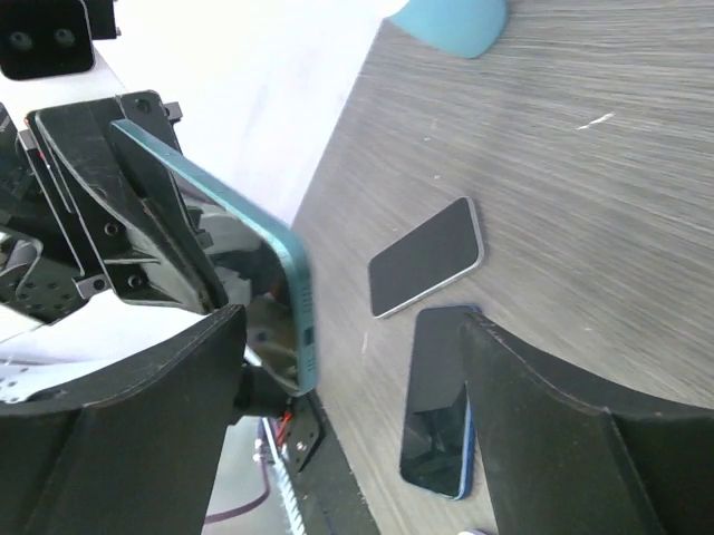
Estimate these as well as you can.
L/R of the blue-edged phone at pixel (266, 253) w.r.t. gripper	Left
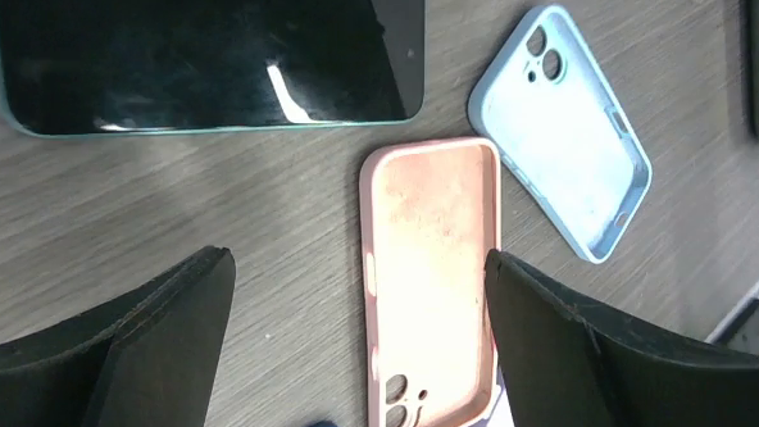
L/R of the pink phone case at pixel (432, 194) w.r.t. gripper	Right
